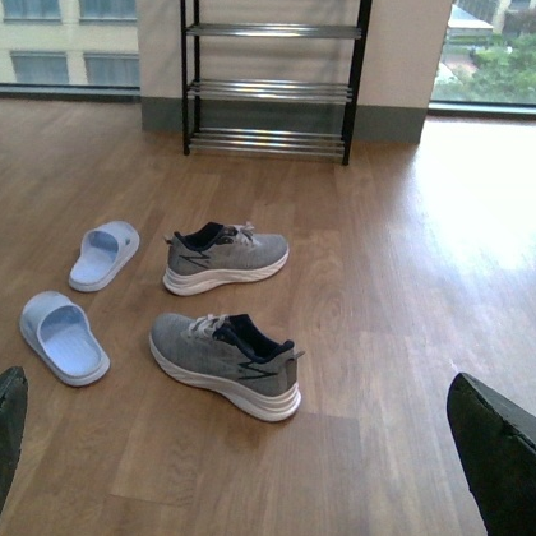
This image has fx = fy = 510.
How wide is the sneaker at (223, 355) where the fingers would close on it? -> Roughly 0.119 m.
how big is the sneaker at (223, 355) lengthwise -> Roughly 0.251 m.
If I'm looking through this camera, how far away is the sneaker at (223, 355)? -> Roughly 0.751 m.
